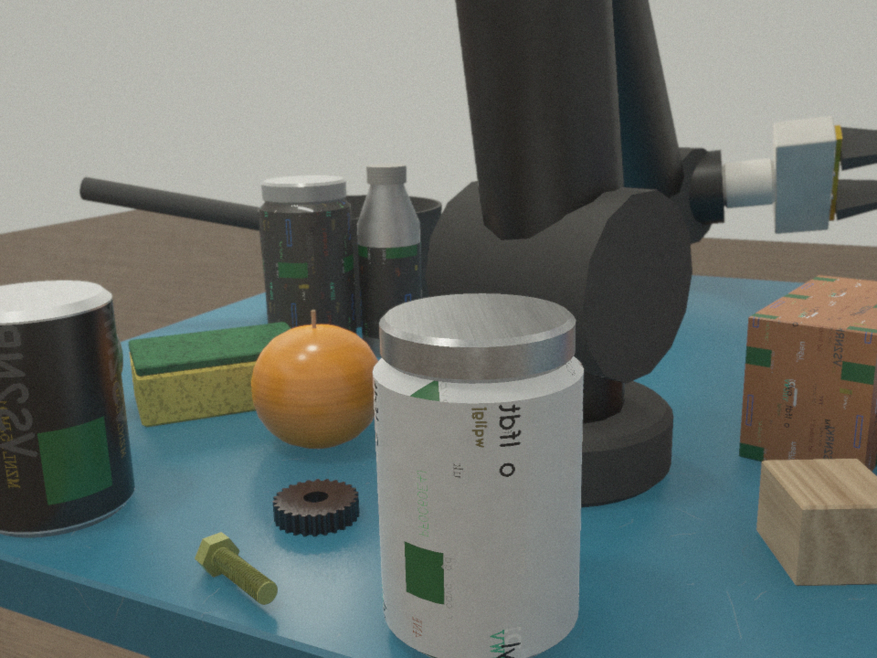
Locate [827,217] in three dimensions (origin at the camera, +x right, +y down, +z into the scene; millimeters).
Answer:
(384, -111, 896)

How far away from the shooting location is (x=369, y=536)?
0.42 meters

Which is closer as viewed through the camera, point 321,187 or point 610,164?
point 610,164

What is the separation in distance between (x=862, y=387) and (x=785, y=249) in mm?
4345

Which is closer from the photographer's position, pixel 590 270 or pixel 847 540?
pixel 847 540

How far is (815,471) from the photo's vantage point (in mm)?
396

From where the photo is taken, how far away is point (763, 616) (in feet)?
1.16

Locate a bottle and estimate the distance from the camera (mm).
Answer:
(386, 249), 675 mm

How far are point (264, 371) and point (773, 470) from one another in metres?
0.27

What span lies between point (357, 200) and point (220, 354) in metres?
0.38

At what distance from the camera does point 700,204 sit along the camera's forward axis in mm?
876

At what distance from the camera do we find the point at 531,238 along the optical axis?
1.418ft

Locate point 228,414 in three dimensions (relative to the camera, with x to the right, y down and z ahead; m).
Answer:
(-0.135, 0.055, 0.583)

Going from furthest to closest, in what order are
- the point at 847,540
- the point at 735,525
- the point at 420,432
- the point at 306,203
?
the point at 306,203 → the point at 735,525 → the point at 847,540 → the point at 420,432

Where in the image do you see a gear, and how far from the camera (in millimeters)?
(316, 507), 430 millimeters

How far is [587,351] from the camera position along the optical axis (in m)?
0.42

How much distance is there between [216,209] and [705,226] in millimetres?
477

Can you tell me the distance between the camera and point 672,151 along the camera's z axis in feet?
2.54

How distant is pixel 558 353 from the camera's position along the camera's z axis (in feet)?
1.00
